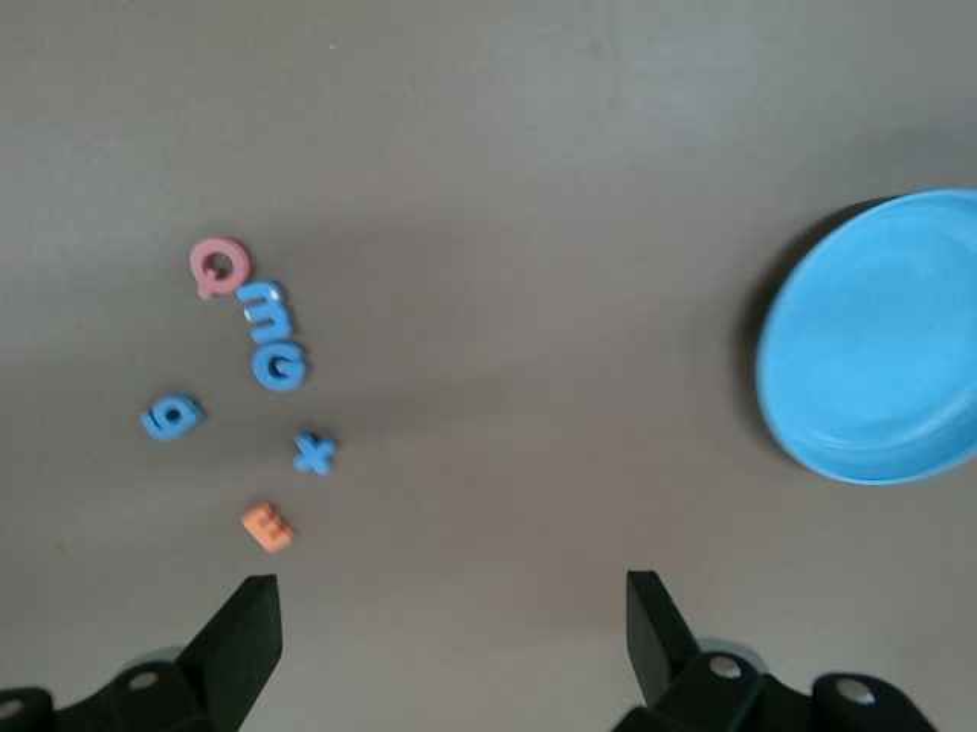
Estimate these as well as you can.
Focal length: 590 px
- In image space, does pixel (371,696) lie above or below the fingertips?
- Below.
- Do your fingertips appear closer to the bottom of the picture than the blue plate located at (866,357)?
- Yes.
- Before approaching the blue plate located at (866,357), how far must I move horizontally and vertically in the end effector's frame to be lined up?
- Right: 10.6 in and up: 1.5 in.
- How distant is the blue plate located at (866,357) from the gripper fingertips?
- 14.3 in.
